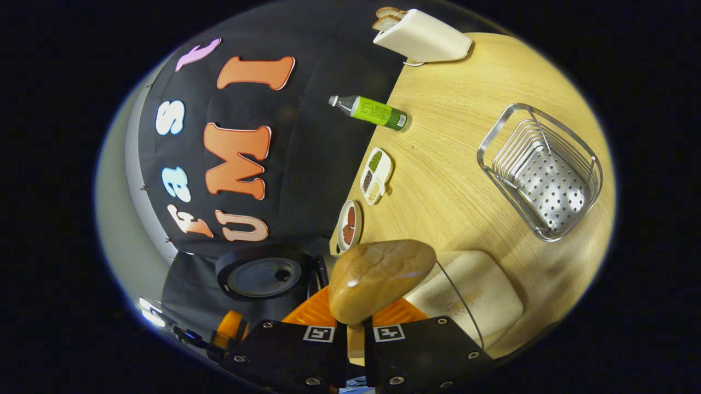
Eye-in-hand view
Estimate, in the real 3D scene, the distance from pixel column 263, row 122 to the wooden spoon seen at column 380, row 279.
a) 648 millimeters b) 370 millimeters
-> a
Estimate, in the real 3D scene, the distance from pixel column 255, row 226 to pixel column 374, row 79.
a) 933 millimeters b) 472 millimeters c) 239 millimeters
-> a
Estimate, in the real 3D scene, the distance from pixel column 423, row 231 to pixel column 226, row 283.
a) 425 millimeters b) 156 millimeters c) 257 millimeters
-> a
Estimate, in the real 3D scene, the distance from pixel column 438, row 162 to pixel column 481, row 172.
a) 98 millimeters b) 25 millimeters c) 195 millimeters d) 50 millimeters
-> a
Compare the depth of the wooden spoon seen at column 380, row 279 and pixel column 374, row 79; which is closer to the camera?
a) the wooden spoon seen at column 380, row 279 b) pixel column 374, row 79
-> a
How far is pixel column 438, row 162 from me, looking through this camera?
a) 130 millimeters b) 279 millimeters
-> b
